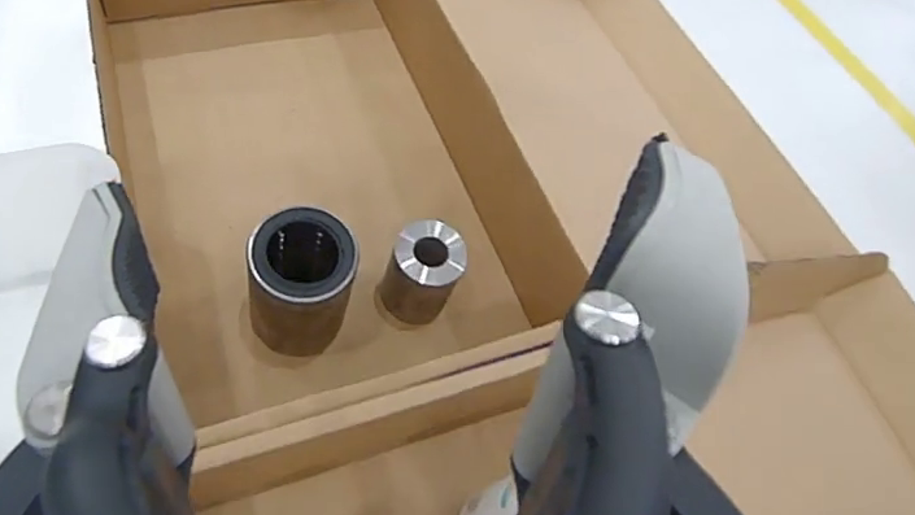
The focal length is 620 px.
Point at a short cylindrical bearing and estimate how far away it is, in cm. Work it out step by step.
Location: (300, 256)
Edges: (248, 281), (353, 281)
Apparent size = 353 - 248 = 105 px
Physical size ≈ 4.7 cm
Depth = focal length × physical size / apparent size = 620 × 4.7 / 105 = 27.8 cm
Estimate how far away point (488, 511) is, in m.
0.257
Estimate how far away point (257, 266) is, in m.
0.281
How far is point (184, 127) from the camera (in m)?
0.401
